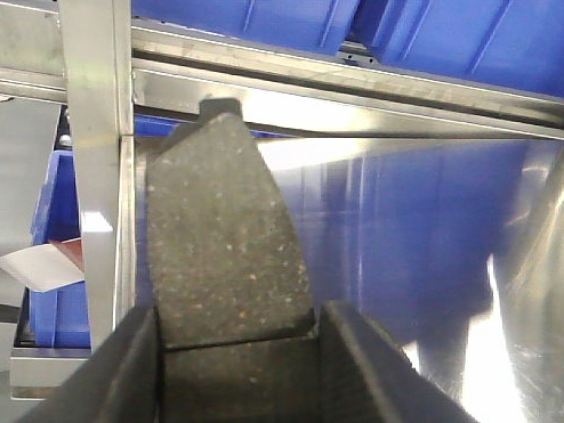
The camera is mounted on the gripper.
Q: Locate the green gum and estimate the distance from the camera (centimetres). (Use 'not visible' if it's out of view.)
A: not visible
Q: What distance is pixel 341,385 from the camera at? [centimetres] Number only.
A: 10.3
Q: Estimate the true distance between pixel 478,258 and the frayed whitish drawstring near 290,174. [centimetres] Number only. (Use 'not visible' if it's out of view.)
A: not visible
